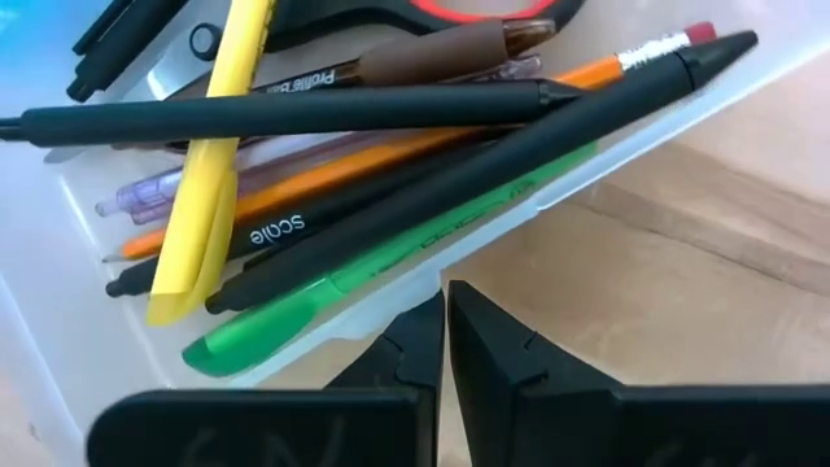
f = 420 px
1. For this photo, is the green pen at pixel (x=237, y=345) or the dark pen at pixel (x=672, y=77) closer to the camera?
the dark pen
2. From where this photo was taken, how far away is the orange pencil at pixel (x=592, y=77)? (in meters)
about 0.096 m
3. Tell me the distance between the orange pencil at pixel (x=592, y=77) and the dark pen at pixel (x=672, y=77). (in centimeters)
about 1.6 cm
